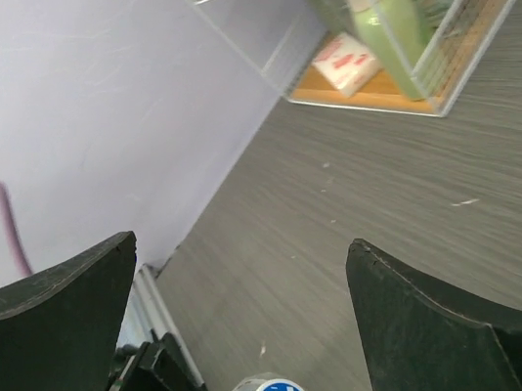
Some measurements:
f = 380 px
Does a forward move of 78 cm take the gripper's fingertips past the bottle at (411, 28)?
yes
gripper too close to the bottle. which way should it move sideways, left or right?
left
